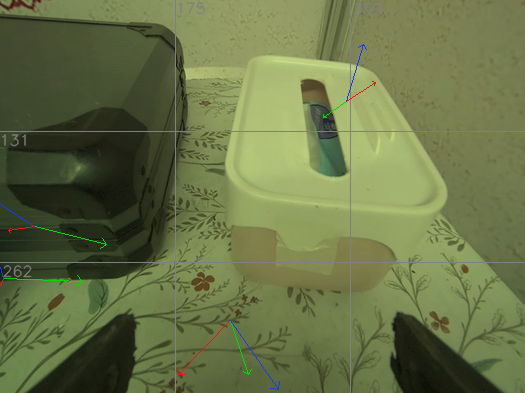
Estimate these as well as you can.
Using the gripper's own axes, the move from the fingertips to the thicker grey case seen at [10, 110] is 15 centimetres to the left, 5 centimetres up and 9 centimetres forward.
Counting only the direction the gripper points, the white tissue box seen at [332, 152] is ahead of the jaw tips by 11 centimetres.
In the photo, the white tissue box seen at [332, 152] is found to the right of the gripper.
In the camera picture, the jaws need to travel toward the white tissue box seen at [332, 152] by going up.
